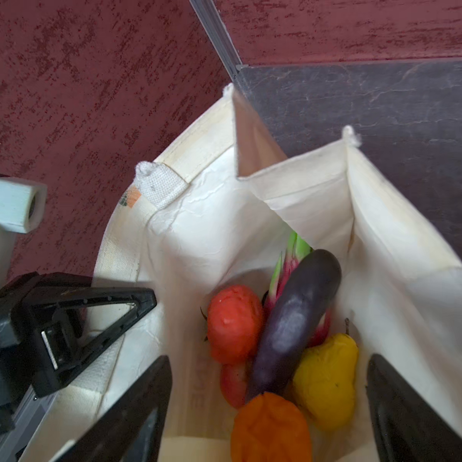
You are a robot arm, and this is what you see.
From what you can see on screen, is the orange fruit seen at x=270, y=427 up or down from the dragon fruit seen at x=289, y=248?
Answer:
down
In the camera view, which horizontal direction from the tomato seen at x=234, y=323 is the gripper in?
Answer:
right
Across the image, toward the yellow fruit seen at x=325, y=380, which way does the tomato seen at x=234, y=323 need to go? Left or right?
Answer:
right
